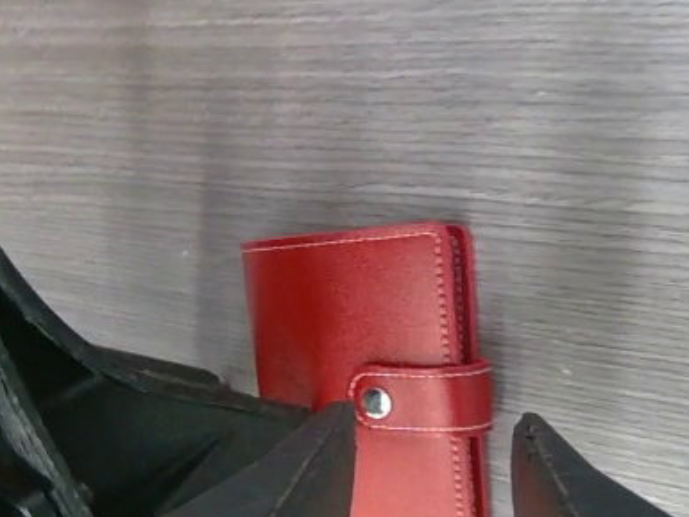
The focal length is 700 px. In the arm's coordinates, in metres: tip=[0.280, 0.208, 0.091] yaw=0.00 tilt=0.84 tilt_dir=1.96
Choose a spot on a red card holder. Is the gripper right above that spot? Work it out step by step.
Red card holder: at (362, 313)
Going straight down, the gripper lands at: (525, 374)
Gap right in the image ≈ -0.046 m
Gap up in the image ≈ 0.018 m
Image right, in the arm's axes = (cos(yaw), sin(yaw)) = (cos(0.00), sin(0.00)) = (1.000, 0.000)
Image up, in the arm's axes = (-sin(yaw), cos(yaw)) = (0.000, 1.000)
Move = gap right × image right + gap up × image up = -0.046 × (1.000, 0.000) + 0.018 × (0.000, 1.000) = (-0.046, 0.018) m
Target = tip + move = (0.280, 0.208) + (-0.046, 0.018) = (0.234, 0.226) m
Length of the move = √((-0.046)² + 0.018²) = 0.049 m
Lined up (within 0.02 m)? 0.049 ≥ 0.02, so no
